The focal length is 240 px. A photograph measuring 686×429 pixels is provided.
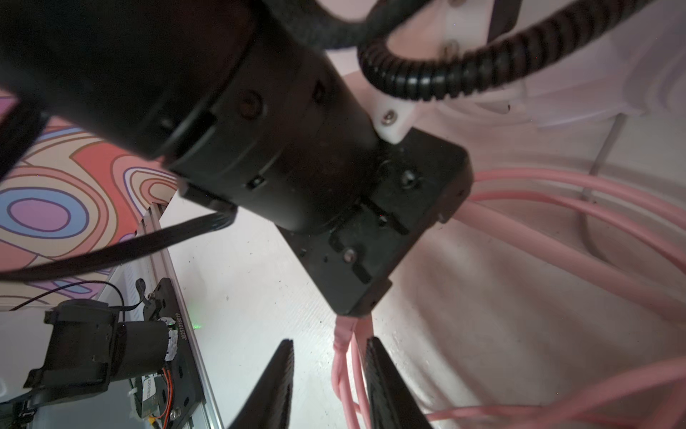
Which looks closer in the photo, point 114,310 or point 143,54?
point 143,54

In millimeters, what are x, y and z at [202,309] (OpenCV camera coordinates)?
(-175, 123, 332)

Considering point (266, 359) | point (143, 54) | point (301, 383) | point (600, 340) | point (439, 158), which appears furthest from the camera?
point (266, 359)

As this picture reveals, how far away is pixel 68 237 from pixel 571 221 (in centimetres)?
74.0

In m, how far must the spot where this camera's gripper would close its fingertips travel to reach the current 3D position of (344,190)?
0.059

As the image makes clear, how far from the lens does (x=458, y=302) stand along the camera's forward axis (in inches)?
6.78

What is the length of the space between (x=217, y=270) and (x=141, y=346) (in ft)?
0.380

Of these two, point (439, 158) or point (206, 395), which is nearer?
point (439, 158)

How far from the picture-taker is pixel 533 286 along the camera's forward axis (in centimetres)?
15.3

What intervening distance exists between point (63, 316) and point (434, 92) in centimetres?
36.1

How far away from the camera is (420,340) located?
17.9cm

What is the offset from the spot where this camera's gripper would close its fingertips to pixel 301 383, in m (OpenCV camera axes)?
(-0.024, 0.097, 0.128)

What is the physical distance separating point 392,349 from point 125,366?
31.2 centimetres

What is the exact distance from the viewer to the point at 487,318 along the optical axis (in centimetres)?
16.1

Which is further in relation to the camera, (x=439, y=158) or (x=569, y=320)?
(x=569, y=320)

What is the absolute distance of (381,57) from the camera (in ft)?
0.238

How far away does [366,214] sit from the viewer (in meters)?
0.088

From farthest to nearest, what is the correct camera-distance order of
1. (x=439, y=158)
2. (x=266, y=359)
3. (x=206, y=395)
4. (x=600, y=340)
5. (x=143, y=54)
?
(x=206, y=395)
(x=266, y=359)
(x=600, y=340)
(x=439, y=158)
(x=143, y=54)

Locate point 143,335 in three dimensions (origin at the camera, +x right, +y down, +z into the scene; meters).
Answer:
(-0.234, 0.144, 0.303)

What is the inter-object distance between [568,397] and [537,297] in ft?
0.160

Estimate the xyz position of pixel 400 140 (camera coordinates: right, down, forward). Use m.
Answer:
(0.026, -0.025, 0.089)

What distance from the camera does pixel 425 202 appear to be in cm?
7.7

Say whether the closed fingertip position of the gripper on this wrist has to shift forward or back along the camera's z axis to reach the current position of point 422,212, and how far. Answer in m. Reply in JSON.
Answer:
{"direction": "back", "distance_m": 0.018}

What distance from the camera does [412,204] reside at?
0.080 m

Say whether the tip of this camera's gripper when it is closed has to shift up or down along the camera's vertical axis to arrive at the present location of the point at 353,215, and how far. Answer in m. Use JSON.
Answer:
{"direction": "up", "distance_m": 0.050}

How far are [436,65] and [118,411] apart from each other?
567 mm

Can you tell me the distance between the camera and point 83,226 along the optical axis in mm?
478
